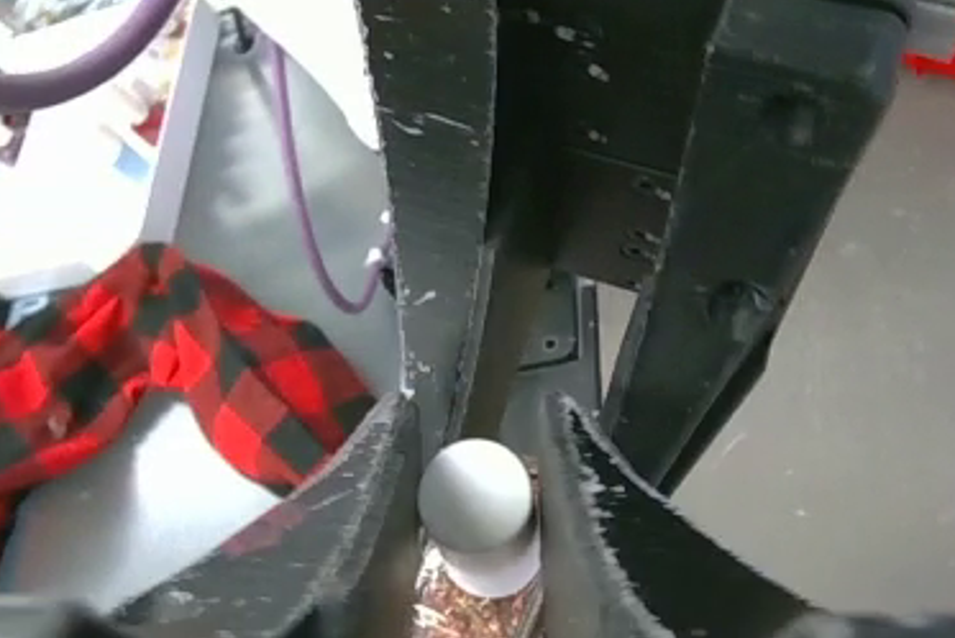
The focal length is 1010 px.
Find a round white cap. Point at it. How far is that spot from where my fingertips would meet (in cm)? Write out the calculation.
Where the fingertips would meet: pixel (481, 414), depth ≈ 14.9 cm
Round white cap: pixel (474, 500), depth ≈ 13.1 cm
Forward = object depth − fingertip depth = 13.1 − 14.9 = -1.8 cm
Right of the fingertips ≈ 0.0 cm
Down from the fingertips ≈ 0.9 cm
Straight-line distance = √(forward² + right² + down²) = √((-1.8)² + 0.0² + 0.9²) = 2.0 cm
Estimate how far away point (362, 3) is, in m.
0.132
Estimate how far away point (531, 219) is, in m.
0.175
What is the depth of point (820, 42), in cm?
11.8
